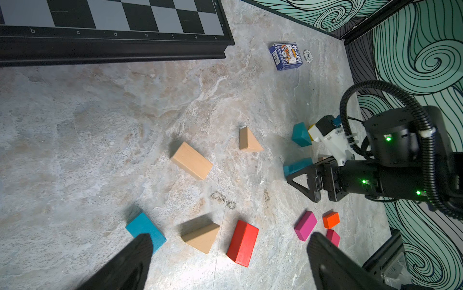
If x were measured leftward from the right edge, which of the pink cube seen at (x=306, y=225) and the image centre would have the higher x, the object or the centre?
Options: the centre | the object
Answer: the centre
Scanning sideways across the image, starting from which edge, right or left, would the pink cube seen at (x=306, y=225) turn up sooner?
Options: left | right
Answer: right
